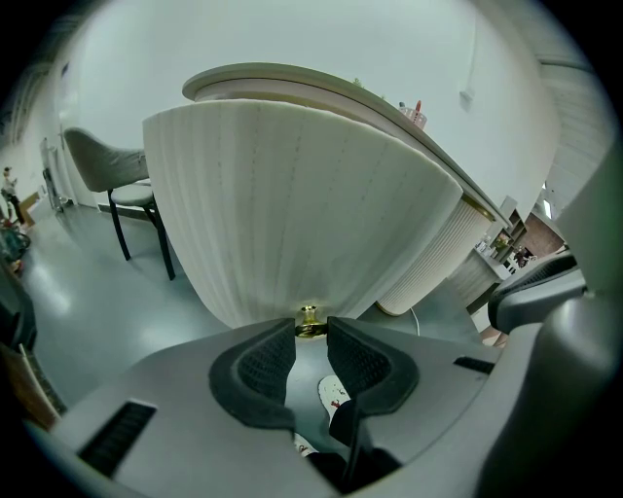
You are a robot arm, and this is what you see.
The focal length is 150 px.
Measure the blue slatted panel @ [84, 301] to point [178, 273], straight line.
I don't see any blue slatted panel in this image.
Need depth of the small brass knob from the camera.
~0.10 m
